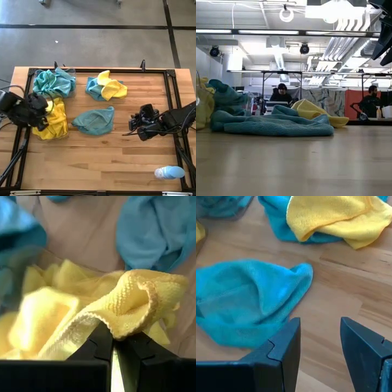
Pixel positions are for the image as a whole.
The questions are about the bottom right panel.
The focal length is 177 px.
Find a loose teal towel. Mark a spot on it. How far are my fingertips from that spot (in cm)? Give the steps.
Where the fingertips would meet: at (323, 324), depth: about 10.9 cm
Loose teal towel: at (246, 302), depth: about 29.9 cm
Forward = object depth - fingertip depth = 29.9 - 10.9 = 19.0 cm
Right of the fingertips: about -11.2 cm
Down from the fingertips: about -0.4 cm
Distance = sqrt(forward^2 + right^2 + down^2) = sqrt(19.0^2 + (-11.2)^2 + (-0.4)^2) = 22.1 cm
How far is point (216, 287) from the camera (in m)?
0.319
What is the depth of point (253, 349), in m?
0.281
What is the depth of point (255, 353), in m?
0.063
